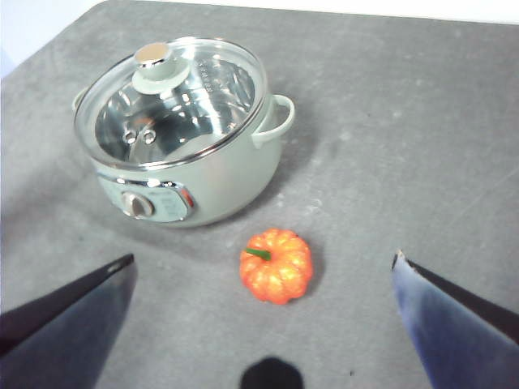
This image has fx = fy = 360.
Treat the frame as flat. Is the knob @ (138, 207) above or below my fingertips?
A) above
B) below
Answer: A
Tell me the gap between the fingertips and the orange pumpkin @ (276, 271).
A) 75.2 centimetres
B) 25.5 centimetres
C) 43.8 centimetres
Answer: B
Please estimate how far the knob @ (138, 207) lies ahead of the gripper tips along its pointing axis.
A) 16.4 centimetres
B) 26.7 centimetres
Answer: B
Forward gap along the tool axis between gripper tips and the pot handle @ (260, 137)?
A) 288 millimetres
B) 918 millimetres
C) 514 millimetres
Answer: A
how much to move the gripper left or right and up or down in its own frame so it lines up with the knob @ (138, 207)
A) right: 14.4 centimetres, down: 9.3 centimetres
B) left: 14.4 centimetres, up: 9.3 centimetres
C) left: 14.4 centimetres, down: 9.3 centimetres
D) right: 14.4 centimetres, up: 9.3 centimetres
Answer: C
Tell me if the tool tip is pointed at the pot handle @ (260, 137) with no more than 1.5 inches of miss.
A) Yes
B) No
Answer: A
